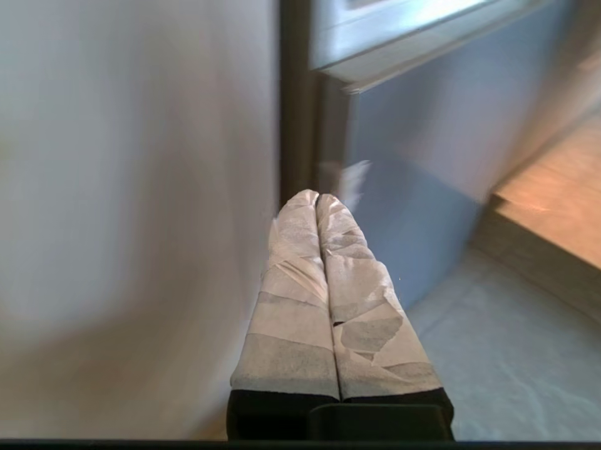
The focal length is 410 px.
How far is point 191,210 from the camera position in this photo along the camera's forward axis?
0.457 meters

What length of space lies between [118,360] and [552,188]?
1594 millimetres

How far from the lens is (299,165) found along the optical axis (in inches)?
21.46

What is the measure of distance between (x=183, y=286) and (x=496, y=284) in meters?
1.027

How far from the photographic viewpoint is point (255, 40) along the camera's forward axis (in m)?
0.389

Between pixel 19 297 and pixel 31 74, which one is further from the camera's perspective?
pixel 19 297

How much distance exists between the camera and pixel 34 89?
27.8 centimetres

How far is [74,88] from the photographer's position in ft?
0.973

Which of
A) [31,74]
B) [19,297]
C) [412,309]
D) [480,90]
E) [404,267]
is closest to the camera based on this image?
[31,74]

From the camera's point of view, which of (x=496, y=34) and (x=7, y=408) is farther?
(x=496, y=34)

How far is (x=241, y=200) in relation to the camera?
1.679 ft

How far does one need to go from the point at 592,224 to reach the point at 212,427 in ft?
4.511

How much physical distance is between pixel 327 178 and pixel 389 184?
0.126 meters

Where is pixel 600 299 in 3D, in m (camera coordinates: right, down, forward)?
(0.856, 0.215, 1.218)

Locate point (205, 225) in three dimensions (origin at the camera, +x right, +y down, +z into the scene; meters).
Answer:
(-0.116, 0.000, 0.489)

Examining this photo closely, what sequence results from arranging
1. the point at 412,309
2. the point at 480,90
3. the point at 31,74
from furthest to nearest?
the point at 412,309 > the point at 480,90 > the point at 31,74

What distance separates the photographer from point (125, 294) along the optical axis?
0.455m

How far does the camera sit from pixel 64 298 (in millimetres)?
397

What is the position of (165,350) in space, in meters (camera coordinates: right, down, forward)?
(-0.195, 0.180, 0.575)

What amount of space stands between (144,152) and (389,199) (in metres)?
0.377

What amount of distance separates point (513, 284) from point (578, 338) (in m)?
0.206

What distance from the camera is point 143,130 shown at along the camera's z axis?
14.12 inches

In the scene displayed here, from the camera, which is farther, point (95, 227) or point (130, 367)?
point (130, 367)
